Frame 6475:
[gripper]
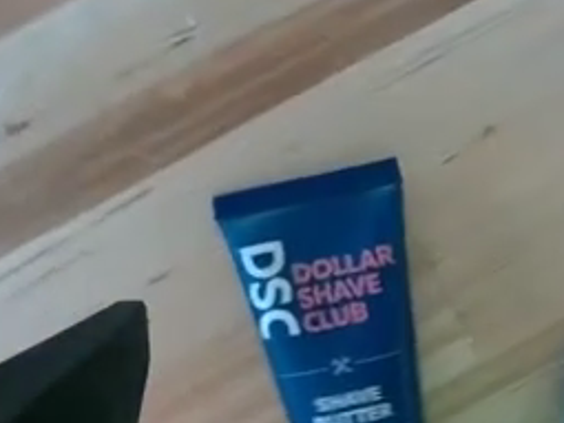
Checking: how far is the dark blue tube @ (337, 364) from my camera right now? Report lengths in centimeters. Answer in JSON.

{"estimate_cm": 17.0}

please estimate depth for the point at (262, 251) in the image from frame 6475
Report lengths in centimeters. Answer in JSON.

{"estimate_cm": 17.2}

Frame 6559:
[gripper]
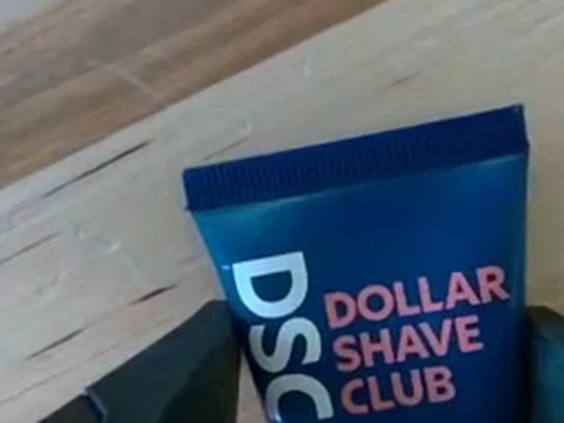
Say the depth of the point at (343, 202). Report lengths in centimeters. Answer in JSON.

{"estimate_cm": 8.8}

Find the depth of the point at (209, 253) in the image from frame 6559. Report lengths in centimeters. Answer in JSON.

{"estimate_cm": 10.4}

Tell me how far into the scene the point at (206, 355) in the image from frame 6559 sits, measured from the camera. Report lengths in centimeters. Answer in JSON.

{"estimate_cm": 8.4}

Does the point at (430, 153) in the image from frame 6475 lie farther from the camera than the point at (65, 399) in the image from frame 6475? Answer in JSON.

{"estimate": true}

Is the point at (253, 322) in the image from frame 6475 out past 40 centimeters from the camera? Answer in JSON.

{"estimate": false}

